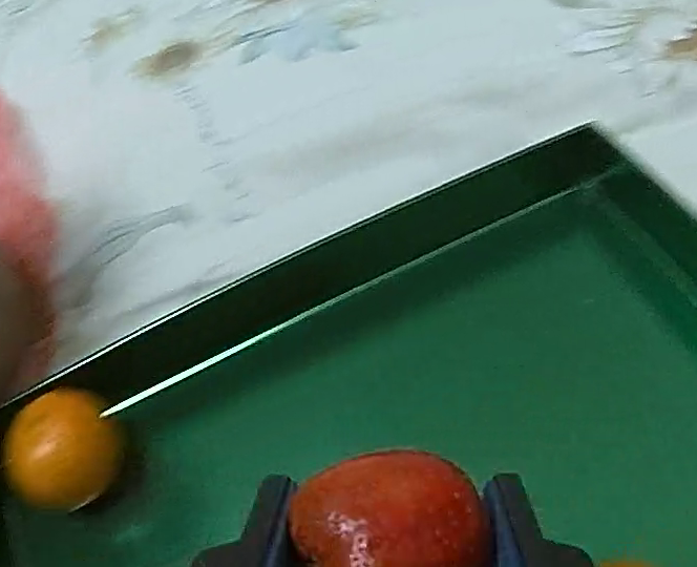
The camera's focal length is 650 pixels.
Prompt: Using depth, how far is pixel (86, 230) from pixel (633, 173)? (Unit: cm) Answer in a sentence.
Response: It's about 26.5cm.

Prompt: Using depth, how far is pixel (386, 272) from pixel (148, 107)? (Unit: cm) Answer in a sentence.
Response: It's about 20.7cm.

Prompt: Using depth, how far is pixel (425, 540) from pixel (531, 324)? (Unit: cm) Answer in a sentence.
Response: It's about 15.2cm.

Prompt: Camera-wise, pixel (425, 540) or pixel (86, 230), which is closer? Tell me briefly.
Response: Pixel (425, 540), I think.

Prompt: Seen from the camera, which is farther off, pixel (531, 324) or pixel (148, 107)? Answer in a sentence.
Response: Pixel (148, 107) is the farther one.

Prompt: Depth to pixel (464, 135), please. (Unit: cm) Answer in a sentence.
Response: It's 29.1cm away.

